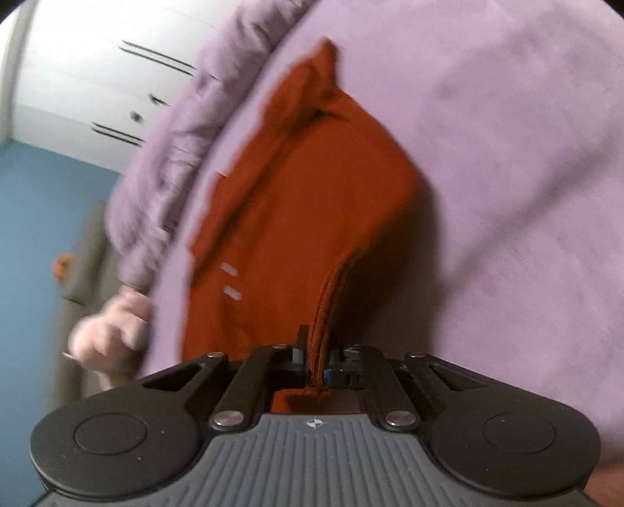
Which is nearer to us in this shot, the surface at (383, 382) or the surface at (392, 91)?
(a) the surface at (392, 91) (b) the surface at (383, 382)
=> b
Checking: how far is the surface at (383, 382) from the surface at (445, 63)?
(a) 43.1 centimetres (b) 20.4 centimetres
=> b
how far is the surface at (386, 105) from the surface at (502, 122) in real life
(a) 10.4 centimetres (b) 5.6 centimetres
=> a
What's the camera depth reading for the surface at (386, 105)?
(a) 2.4 centimetres (b) 9.9 centimetres (c) 4.9 centimetres (d) 19.9 centimetres
=> d
What's the as-the-crow-flies distance from the surface at (392, 91) to the surface at (227, 111)?
(a) 24.9 centimetres (b) 39.4 centimetres (c) 98.3 centimetres (d) 62.2 centimetres
=> d
Please report the distance between the lens and the surface at (445, 63).
(a) 5.1 centimetres (b) 7.3 centimetres (c) 10.5 centimetres (d) 15.1 centimetres
=> d
